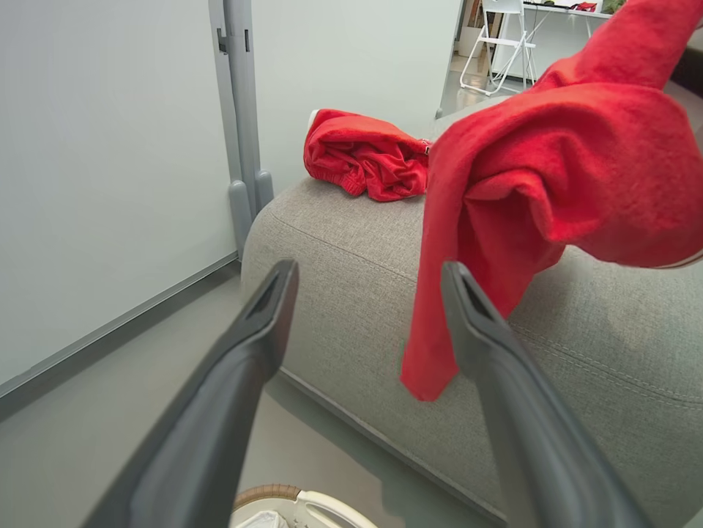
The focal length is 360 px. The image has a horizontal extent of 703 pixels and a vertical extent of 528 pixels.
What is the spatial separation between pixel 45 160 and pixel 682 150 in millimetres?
614

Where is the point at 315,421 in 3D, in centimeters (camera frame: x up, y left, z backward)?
(-24.6, 5.6, -56.6)

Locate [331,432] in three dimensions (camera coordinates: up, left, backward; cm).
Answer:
(-25.8, 3.0, -55.5)

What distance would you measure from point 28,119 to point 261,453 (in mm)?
524

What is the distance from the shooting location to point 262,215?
0.464 metres

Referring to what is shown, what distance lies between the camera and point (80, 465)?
486 mm

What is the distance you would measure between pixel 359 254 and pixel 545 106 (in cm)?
24.0

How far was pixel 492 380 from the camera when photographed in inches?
2.97

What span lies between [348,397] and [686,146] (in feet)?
1.293

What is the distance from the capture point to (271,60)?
26.26 inches

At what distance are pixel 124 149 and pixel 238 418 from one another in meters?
0.579

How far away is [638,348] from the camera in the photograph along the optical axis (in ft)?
0.946

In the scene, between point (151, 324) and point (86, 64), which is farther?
point (151, 324)

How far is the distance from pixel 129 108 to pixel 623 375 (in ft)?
2.157

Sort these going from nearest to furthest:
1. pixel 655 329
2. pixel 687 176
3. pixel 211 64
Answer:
pixel 687 176 < pixel 655 329 < pixel 211 64

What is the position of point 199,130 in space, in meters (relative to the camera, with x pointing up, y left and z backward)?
(0.229, 0.259, -0.604)

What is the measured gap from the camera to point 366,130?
39.5 centimetres

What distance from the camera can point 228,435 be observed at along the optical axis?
64 millimetres

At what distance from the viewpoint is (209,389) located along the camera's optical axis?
6.7 centimetres

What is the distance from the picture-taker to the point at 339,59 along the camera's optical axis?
820mm

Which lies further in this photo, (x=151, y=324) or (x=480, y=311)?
(x=151, y=324)

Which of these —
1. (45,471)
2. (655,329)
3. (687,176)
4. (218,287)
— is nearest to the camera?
(687,176)

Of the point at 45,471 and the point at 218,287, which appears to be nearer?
the point at 45,471
